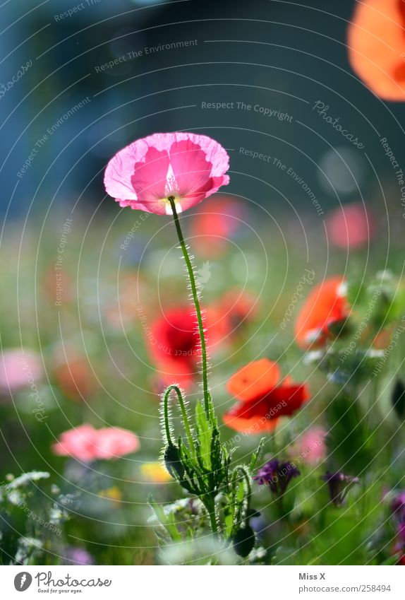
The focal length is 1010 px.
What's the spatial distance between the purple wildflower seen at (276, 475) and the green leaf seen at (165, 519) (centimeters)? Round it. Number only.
6
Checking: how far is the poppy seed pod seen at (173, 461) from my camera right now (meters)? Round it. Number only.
0.47
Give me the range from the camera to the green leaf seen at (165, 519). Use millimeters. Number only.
514
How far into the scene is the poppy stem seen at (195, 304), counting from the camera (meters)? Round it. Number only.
0.46
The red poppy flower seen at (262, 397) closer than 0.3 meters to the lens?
no
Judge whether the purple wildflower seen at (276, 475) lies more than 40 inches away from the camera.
no
